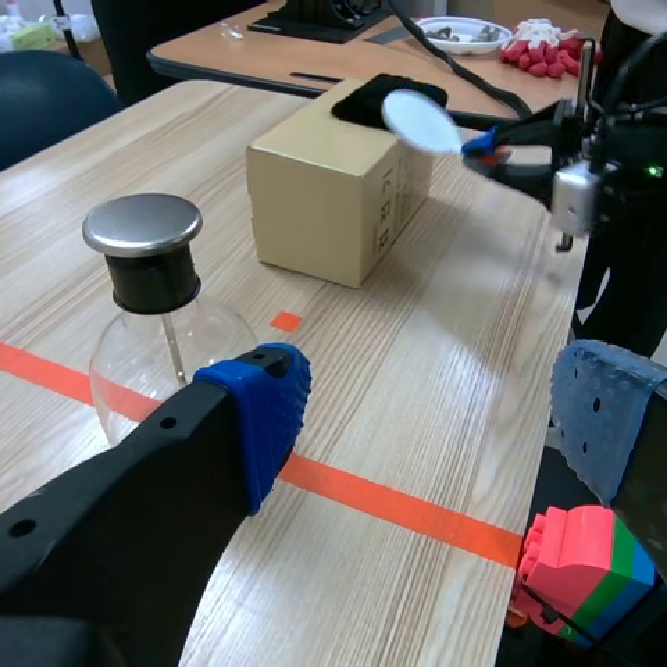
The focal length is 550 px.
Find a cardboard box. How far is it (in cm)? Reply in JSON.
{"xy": [335, 186], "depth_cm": 40.2}
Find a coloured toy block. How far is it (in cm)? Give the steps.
Position in the image: (580, 570)
Edges: (520, 555), (648, 592)
Size in the image = √((648 - 520)² + (592 - 555)²) = 133 px
Actual size ≈ 6.3 cm
Distance = focal length × actual size / size in the image = 550 × 6.3 / 133 = 26.1 cm
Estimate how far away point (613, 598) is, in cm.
25.5
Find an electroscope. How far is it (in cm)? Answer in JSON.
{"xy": [149, 299], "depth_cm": 24.8}
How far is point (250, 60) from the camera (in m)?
0.836
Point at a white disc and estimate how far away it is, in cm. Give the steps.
Position in the image: (420, 118)
Edges: (384, 98), (460, 149)
Size in the image = √((460 - 384)² + (149 - 98)²) = 92 px
Actual size ≈ 7.2 cm
Distance = focal length × actual size / size in the image = 550 × 7.2 / 92 = 43.0 cm
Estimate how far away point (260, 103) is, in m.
0.730
